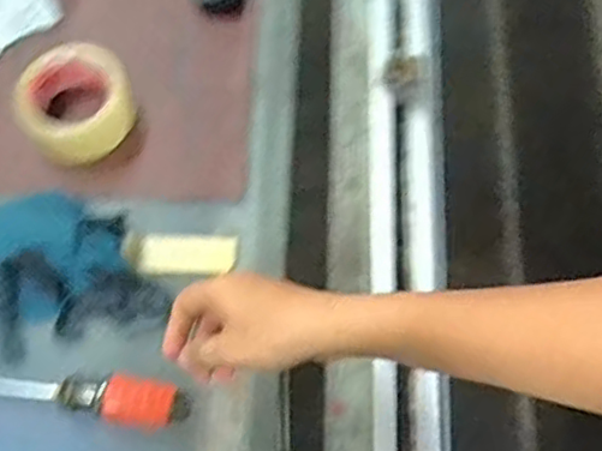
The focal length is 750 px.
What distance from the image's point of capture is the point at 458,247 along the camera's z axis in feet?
5.036

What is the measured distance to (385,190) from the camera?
0.662 metres

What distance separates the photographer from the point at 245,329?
1.544 feet

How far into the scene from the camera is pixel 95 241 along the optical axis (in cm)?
64.7

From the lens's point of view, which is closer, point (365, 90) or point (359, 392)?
point (359, 392)

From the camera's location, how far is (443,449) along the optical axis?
57.7 cm

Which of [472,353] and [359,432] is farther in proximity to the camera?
[359,432]

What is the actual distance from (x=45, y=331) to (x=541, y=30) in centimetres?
136.8

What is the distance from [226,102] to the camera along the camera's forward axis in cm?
72.8

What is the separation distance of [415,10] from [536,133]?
109.5 centimetres

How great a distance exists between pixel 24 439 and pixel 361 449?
10.66 inches

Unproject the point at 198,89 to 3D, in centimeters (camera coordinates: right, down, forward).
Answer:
(-10.0, -13.4, 73.0)

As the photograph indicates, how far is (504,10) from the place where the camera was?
165.5cm

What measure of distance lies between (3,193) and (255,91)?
25.8 centimetres

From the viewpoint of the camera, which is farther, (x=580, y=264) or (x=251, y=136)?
(x=580, y=264)

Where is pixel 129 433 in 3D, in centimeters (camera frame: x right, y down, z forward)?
(-13.9, 16.9, 60.3)

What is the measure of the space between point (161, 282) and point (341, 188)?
0.189 metres

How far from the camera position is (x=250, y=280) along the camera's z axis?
509 mm

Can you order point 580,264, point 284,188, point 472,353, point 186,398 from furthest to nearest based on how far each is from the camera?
1. point 580,264
2. point 284,188
3. point 186,398
4. point 472,353

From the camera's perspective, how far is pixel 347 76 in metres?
0.742

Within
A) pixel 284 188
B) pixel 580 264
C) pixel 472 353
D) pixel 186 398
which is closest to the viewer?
pixel 472 353

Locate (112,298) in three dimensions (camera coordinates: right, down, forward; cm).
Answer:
(-16.4, 6.3, 64.5)

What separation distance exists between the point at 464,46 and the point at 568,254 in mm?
528
